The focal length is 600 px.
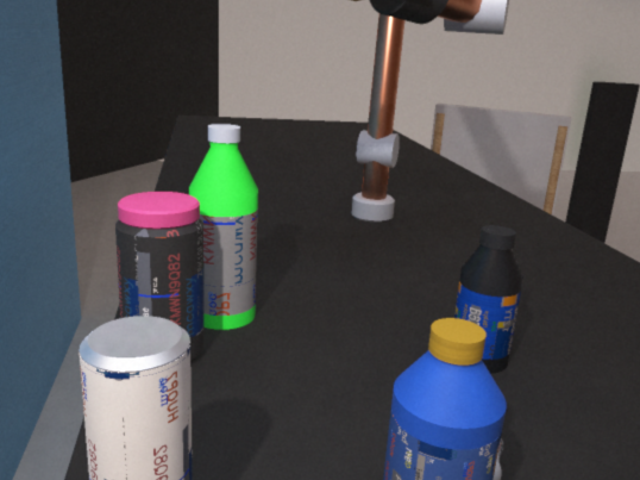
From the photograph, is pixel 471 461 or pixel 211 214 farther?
pixel 211 214

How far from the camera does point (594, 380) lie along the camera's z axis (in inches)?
21.42

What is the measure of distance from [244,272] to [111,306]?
189.1cm

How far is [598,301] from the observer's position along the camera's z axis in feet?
2.355

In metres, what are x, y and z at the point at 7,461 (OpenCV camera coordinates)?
(-0.718, 0.509, 1.395)

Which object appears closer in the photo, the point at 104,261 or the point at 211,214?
the point at 211,214

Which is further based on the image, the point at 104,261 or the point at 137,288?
the point at 104,261

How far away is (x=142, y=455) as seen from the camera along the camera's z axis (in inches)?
11.68

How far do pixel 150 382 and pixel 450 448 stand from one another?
0.520ft

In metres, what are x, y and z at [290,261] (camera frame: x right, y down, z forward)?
(-0.038, 0.028, 0.789)

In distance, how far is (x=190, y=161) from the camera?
1.343 m

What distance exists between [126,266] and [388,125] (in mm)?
563

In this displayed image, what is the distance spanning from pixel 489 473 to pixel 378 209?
661mm

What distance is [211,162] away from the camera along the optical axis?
562mm

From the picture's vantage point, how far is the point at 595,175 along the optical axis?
2.245 meters

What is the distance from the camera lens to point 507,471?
421mm

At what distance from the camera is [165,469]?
0.306 m
